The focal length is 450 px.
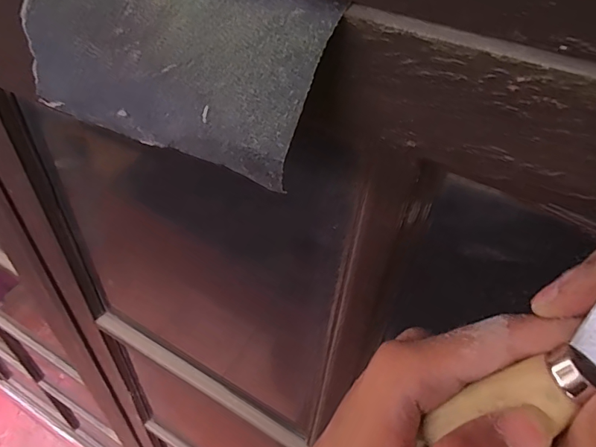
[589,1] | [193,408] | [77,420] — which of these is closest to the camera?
[589,1]

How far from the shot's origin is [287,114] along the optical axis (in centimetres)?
16.4

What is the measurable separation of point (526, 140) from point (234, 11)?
0.118 m

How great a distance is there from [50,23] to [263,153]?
0.383 feet

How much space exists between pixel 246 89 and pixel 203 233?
534 millimetres

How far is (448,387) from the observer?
0.537 ft

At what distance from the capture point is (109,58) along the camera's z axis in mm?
185

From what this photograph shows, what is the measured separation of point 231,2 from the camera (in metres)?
0.174

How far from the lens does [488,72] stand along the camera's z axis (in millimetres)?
152

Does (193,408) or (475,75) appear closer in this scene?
(475,75)

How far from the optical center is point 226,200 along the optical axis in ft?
2.226

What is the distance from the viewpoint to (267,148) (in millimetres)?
167

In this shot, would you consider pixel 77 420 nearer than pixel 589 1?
No

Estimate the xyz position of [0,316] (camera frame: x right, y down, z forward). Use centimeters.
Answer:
(-69.5, 21.5, 105.8)

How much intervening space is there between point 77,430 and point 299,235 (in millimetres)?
1645

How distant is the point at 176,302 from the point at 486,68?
61.5cm

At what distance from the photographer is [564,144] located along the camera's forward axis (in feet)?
0.503

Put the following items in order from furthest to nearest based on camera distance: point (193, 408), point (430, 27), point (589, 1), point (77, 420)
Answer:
point (77, 420)
point (193, 408)
point (430, 27)
point (589, 1)

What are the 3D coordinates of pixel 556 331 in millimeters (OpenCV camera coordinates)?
(82, 34, 147)

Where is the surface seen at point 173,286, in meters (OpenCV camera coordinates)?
(-0.185, 0.093, 0.675)

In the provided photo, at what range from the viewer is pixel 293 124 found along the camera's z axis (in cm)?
16.4

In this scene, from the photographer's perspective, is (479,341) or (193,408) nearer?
(479,341)
